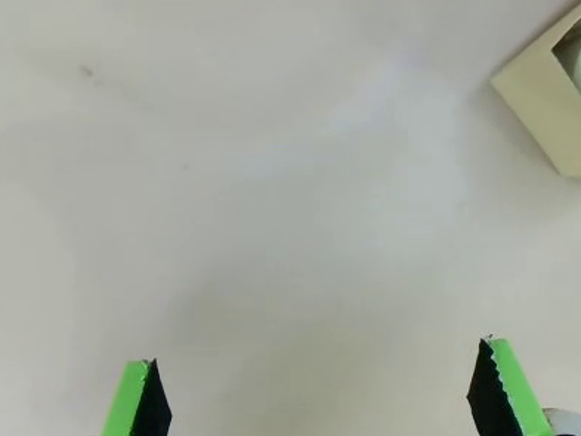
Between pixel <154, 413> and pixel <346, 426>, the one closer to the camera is pixel <154, 413>.
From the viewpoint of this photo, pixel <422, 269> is 339 millimetres away.
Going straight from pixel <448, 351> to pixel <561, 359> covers 89 millimetres.
